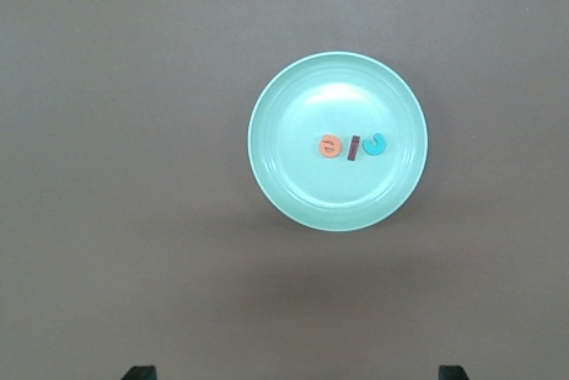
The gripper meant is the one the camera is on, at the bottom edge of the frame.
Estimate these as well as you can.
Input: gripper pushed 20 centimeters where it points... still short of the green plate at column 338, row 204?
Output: Yes
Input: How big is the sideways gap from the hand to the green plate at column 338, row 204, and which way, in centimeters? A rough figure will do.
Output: 2 centimeters right
